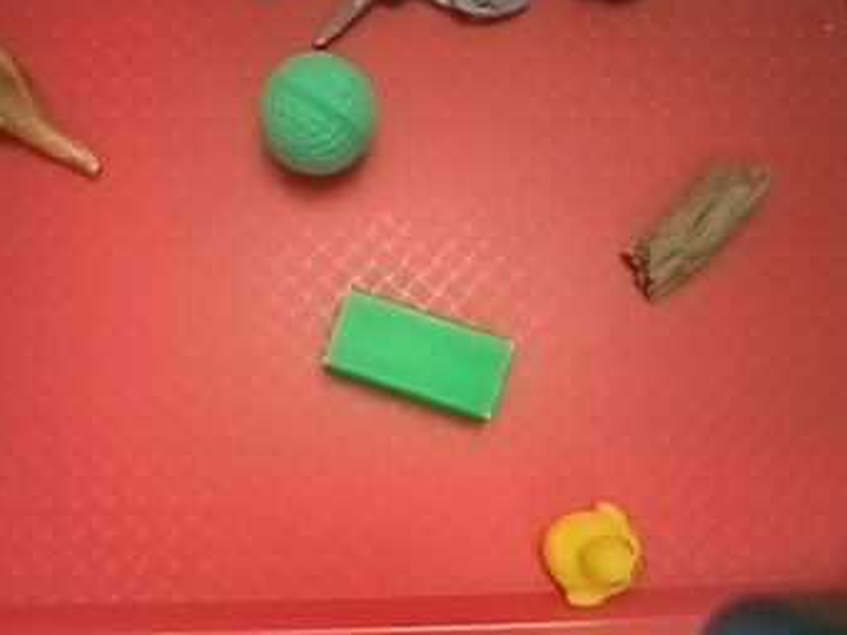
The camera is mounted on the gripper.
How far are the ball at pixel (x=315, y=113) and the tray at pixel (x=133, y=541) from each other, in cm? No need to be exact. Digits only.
16

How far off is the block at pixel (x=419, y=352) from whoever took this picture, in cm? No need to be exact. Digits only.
28

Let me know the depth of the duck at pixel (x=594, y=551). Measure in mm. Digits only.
275

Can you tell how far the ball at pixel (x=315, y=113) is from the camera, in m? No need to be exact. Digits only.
0.26

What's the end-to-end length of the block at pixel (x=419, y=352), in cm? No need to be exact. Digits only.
6

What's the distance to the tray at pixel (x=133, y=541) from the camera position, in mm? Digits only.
287

